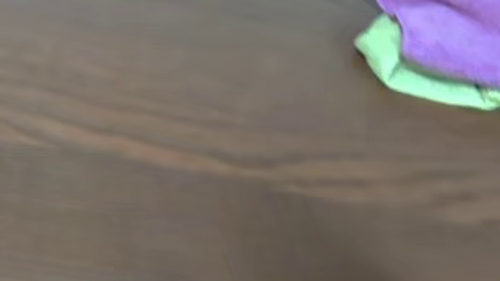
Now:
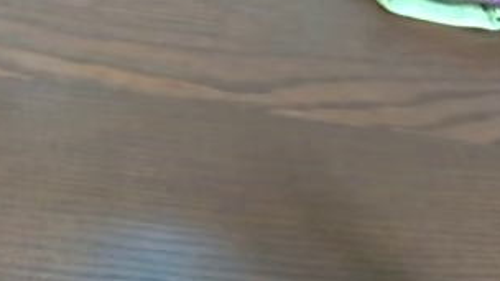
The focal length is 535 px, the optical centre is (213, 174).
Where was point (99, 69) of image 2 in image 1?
[119, 140]
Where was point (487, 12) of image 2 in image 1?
[480, 92]
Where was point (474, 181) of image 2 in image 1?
[461, 261]
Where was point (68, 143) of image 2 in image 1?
[89, 213]
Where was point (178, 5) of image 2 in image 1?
[193, 77]
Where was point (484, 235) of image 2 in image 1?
out of view
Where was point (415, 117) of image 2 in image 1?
[409, 195]
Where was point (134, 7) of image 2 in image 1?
[152, 78]
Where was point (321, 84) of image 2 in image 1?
[323, 160]
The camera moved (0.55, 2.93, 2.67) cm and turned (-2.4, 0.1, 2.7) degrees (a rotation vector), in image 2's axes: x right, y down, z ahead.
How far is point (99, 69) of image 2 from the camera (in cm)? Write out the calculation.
Match in image 1: (119, 140)
Lens distortion: small
Corrected for the turn = (119, 140) rotated by (2.4, -0.1, -2.7) degrees = (116, 122)
Parallax in y = 122 − 69 = 53 px
Pixels from centre = 122 − 174 = -52 px
Depth = (focal length × move down − pixels from centre × move ahead) / parallax = (535 × 2.93 − (-52) × 2.67) / 53 = (1567.55 − (-138.84)) / 53 = 1706.39 / 53 = 32.2 cm
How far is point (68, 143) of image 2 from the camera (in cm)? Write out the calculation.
Match in image 1: (89, 213)
Lens distortion: small
Corrected for the turn = (89, 213) rotated by (2.4, -0.1, -2.7) degrees = (90, 196)
Parallax in y = 196 − 143 = 53 px
Pixels from centre = 196 − 174 = 22 px
Depth = (focal length × move down − pixels from centre × move ahead) / parallax = (535 × 2.93 − 22 × 2.67) / 53 = (1567.55 − 58.74) / 53 = 1508.81 / 53 = 28.5 cm
